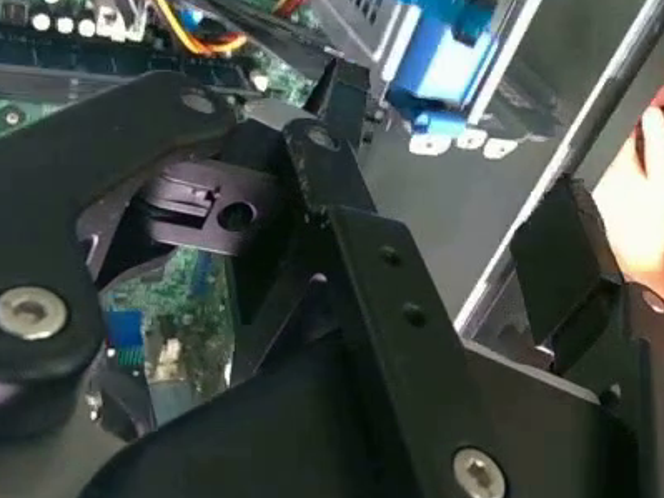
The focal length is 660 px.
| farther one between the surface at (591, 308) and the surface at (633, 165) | The surface at (633, 165). |
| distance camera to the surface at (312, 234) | 3.7 inches. |
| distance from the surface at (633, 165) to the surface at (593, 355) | 17.4 inches. |
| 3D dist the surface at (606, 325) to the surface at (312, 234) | 2.1 inches. |
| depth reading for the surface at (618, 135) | 9.8 inches. |
